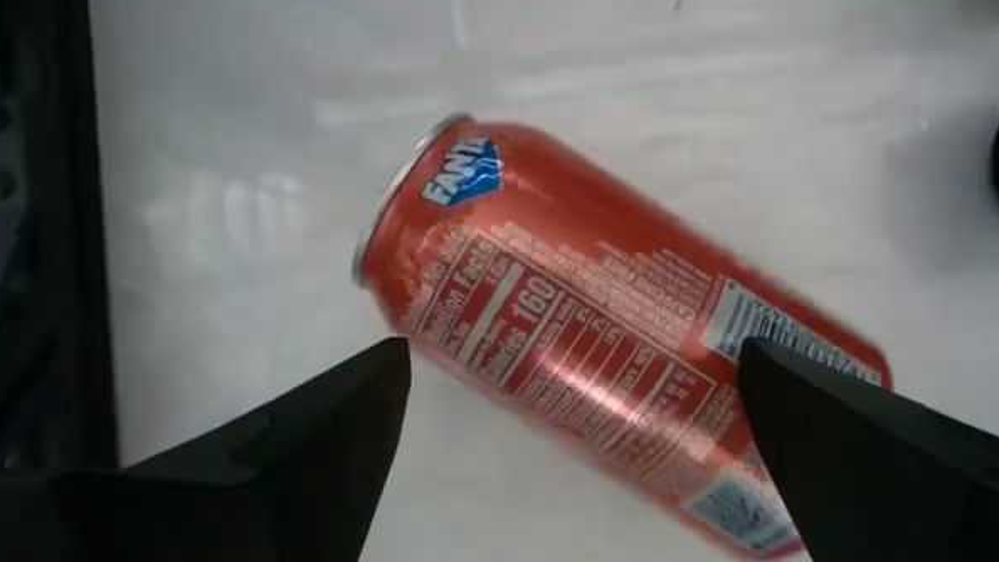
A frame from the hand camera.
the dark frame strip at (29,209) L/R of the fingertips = left
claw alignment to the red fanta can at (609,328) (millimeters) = 7 to the right; 6 up
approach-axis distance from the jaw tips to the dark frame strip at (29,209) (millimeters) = 77
